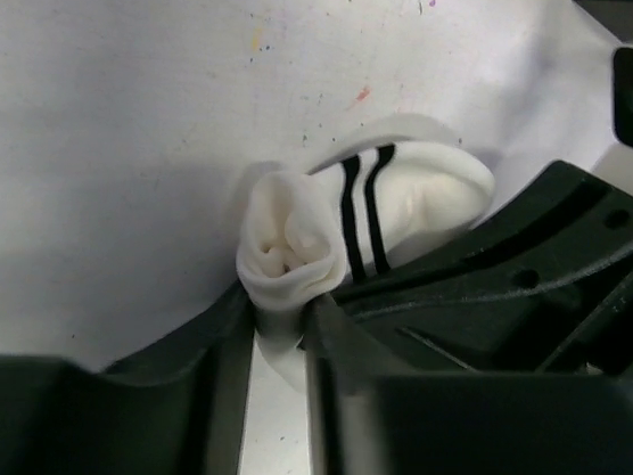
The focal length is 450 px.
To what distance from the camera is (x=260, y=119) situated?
0.128 m

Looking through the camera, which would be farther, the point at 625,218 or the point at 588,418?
the point at 625,218

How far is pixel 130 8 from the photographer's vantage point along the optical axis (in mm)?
93

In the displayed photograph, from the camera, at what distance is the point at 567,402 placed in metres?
0.033

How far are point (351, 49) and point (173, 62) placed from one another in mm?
60

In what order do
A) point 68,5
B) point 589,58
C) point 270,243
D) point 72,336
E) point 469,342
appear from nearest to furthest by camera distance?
point 68,5
point 72,336
point 270,243
point 469,342
point 589,58

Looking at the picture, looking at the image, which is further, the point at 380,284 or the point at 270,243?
the point at 380,284

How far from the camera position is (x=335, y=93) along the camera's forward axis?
0.470 feet

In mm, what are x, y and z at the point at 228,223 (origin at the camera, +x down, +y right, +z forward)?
(-4, -27, 136)

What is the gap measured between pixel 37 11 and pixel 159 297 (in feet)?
0.257

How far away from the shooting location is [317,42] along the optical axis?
0.130 meters

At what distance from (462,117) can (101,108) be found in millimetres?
154

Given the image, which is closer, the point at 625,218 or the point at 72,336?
the point at 72,336

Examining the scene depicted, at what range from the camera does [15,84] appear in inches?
3.35

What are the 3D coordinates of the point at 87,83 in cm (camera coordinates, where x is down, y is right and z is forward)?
(-3.3, -5.0, 9.4)

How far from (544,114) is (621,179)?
0.089 m

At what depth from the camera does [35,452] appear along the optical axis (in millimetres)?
40

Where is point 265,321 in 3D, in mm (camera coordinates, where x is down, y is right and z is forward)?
(27, -16, 141)

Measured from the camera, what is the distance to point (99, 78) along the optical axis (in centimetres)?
9.5

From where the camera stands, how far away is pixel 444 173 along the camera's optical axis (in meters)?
0.179

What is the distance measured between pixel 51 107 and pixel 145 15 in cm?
2.9

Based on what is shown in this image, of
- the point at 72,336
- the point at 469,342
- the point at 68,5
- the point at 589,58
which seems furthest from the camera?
the point at 589,58

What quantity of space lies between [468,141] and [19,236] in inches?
7.24
